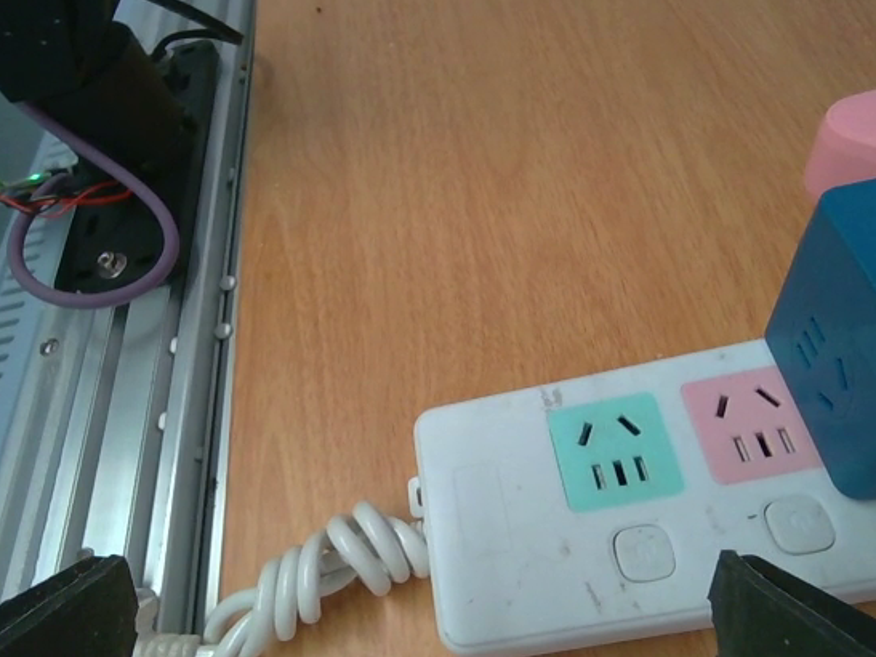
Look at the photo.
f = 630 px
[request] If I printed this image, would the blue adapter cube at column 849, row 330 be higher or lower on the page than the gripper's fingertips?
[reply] Higher
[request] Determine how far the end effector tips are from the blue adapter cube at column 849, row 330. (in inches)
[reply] About 4.8 in
